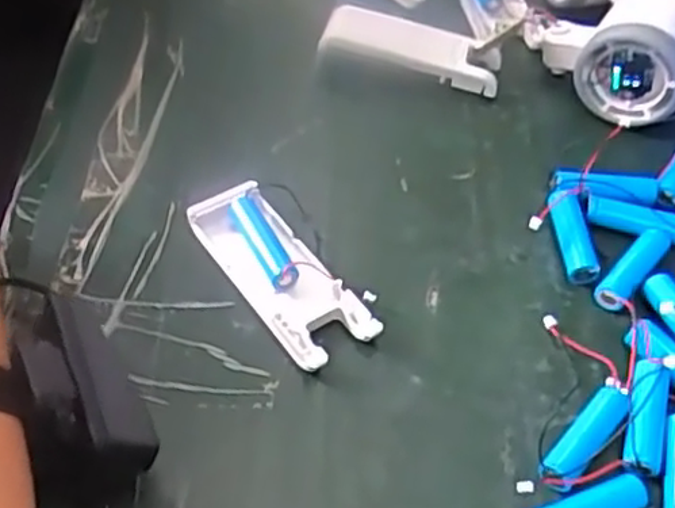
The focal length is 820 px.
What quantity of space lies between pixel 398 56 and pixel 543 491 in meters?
0.27

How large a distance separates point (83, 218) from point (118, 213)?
17 mm

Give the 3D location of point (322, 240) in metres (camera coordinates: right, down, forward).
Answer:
(-0.008, -0.006, 0.401)

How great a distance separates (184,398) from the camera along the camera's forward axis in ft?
1.12

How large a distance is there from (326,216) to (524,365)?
11.8cm

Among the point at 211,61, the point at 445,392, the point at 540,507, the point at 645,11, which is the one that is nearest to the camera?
the point at 540,507

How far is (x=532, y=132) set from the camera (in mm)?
461

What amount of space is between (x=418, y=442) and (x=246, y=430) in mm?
71

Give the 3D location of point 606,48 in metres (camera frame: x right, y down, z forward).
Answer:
(0.140, -0.107, 0.443)

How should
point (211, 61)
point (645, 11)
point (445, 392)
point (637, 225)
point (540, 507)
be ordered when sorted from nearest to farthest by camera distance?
point (540, 507) → point (445, 392) → point (637, 225) → point (645, 11) → point (211, 61)

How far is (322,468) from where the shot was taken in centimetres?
32.6

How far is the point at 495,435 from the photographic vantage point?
1.120ft

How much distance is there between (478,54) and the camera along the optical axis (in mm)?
475

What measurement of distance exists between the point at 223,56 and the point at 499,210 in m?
0.21

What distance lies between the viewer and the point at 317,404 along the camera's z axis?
13.61 inches

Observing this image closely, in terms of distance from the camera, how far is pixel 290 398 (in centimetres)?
34.6

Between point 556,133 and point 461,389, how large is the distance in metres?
0.18

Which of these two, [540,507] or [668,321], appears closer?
[540,507]

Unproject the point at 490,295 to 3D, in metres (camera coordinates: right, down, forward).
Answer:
(0.071, 0.020, 0.389)

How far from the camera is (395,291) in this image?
381 mm

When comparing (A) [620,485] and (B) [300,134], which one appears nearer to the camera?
(A) [620,485]

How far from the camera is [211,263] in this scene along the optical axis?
38.7 centimetres

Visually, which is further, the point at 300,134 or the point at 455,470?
the point at 300,134
